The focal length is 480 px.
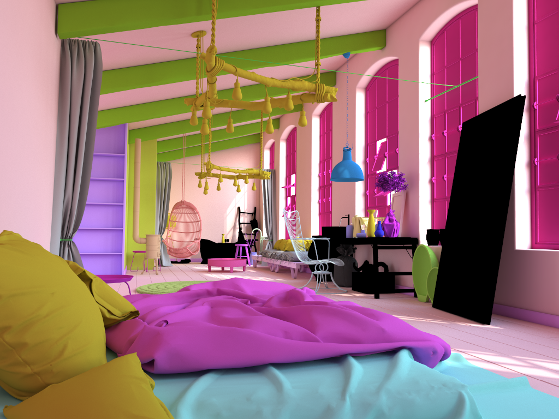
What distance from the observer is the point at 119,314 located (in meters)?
2.58

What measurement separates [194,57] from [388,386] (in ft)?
19.4

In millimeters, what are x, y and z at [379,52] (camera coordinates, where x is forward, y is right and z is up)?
(7892, 1633, 2650)

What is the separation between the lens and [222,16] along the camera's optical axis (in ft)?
16.3

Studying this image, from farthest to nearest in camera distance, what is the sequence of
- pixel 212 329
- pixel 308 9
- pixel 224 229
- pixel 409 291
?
pixel 224 229 > pixel 409 291 > pixel 308 9 > pixel 212 329

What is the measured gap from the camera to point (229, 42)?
6.60m

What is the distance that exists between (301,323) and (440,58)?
542cm

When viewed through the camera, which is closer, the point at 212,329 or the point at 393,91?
the point at 212,329

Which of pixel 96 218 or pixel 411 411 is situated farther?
pixel 96 218

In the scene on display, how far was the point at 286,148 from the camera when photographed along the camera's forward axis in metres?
13.5

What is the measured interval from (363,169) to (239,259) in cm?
408

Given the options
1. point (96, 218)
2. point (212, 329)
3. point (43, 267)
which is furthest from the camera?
point (96, 218)

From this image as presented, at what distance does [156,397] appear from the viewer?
5.40 ft

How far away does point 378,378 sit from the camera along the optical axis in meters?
2.04

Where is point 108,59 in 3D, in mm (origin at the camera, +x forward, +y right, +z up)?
(6121, -2164, 1972)

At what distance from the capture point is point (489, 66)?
17.7 ft

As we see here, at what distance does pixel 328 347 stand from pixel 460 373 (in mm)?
1163

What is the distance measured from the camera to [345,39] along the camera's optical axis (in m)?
7.49

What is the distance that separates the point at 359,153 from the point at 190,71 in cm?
342

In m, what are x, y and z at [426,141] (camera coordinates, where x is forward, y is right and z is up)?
(6.75, 2.05, 1.03)

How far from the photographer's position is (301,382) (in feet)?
6.42

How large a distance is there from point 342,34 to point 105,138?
4921mm

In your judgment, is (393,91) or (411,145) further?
(393,91)
